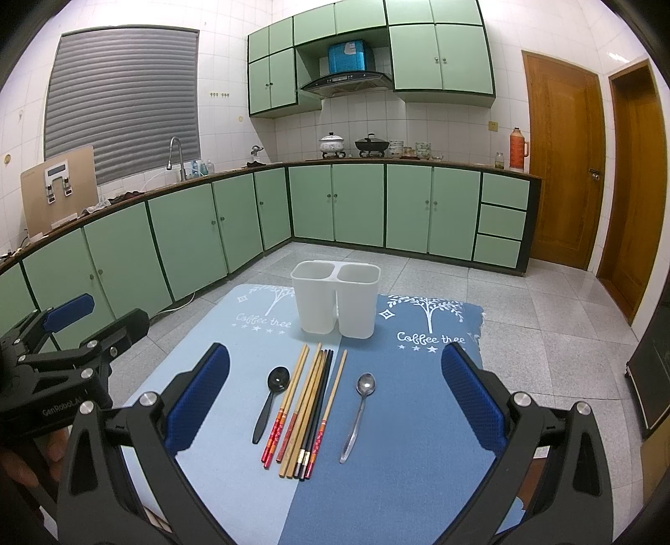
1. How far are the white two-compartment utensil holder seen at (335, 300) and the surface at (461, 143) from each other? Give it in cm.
The distance is about 220.1 cm.
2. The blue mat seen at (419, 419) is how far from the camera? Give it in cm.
Somewhere near 30.3 cm.
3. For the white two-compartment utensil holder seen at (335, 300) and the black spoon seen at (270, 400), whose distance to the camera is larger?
I think the white two-compartment utensil holder.
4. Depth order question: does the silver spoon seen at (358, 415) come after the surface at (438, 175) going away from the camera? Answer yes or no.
no
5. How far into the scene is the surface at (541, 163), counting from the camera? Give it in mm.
1589 mm, roughly.
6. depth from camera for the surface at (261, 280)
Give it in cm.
183.6 cm from the camera.
